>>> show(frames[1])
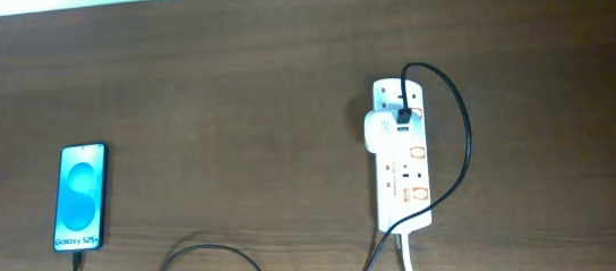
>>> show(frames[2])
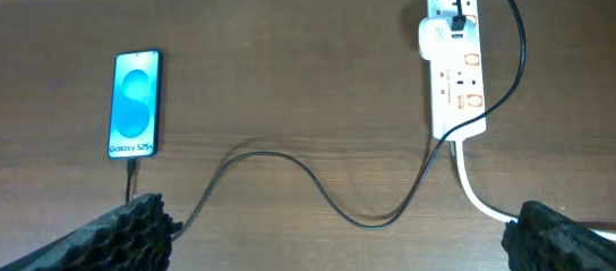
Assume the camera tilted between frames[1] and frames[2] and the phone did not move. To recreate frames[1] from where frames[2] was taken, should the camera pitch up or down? Up
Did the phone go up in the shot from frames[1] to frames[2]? Yes
